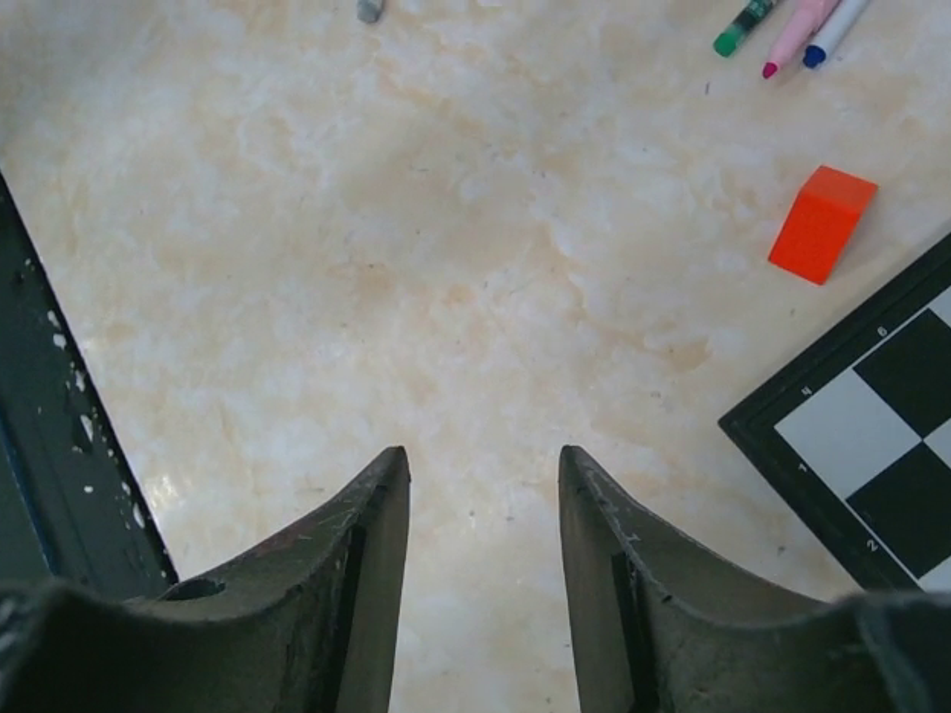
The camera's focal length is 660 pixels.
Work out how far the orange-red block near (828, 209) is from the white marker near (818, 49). 3.2 inches
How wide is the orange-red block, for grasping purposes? 1.0 inches
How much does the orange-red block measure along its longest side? 1.8 inches
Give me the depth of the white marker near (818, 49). 11.2 inches
